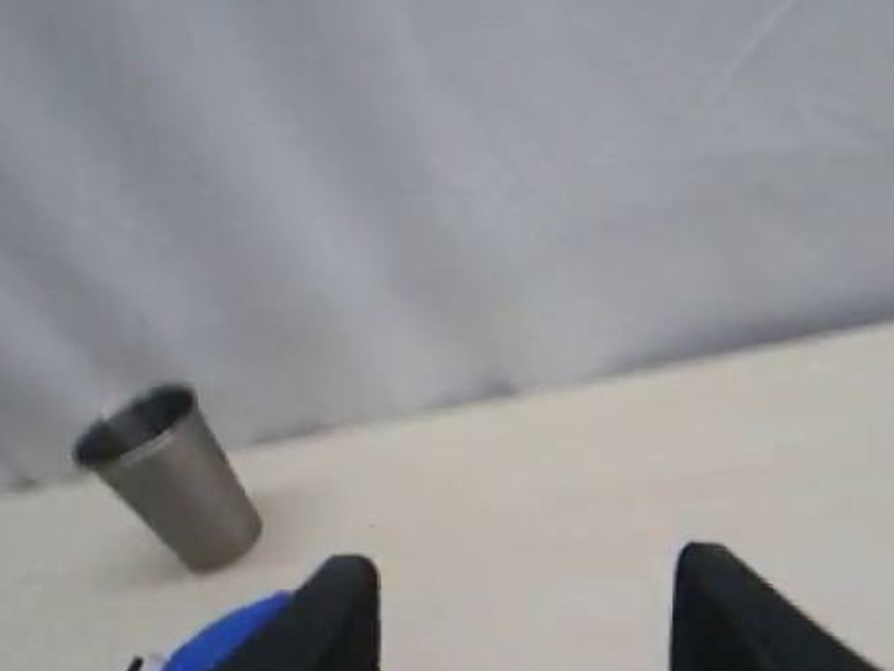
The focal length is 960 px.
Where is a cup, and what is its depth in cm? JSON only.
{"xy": [154, 452], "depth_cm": 59.6}
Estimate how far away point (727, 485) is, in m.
0.572
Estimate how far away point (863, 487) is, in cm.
53.6
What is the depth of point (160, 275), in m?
0.728
